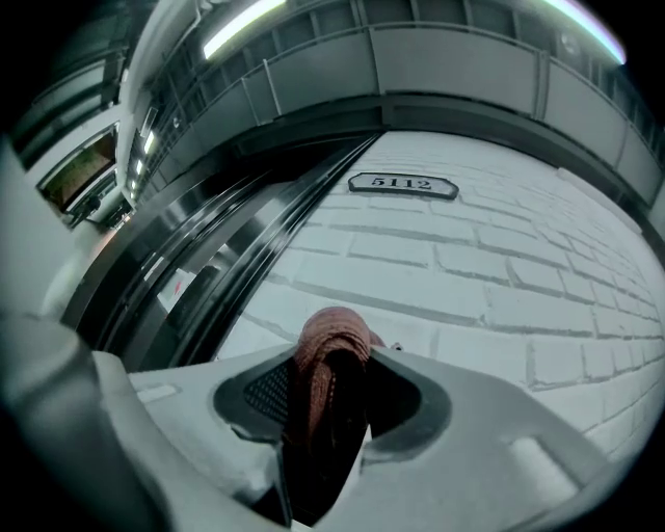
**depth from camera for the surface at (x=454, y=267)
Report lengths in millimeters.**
Roughly 181 mm from the viewpoint.

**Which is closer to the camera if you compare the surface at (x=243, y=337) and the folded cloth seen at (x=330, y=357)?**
It's the folded cloth seen at (x=330, y=357).

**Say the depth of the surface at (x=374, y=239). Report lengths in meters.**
Its depth is about 0.242 m.

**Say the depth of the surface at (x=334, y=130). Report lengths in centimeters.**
Roughly 144.5 cm.

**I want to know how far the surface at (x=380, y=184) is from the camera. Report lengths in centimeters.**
Approximately 35.1 cm.

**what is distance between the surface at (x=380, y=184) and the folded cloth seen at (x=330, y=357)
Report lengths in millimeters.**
Straight line: 386 mm.

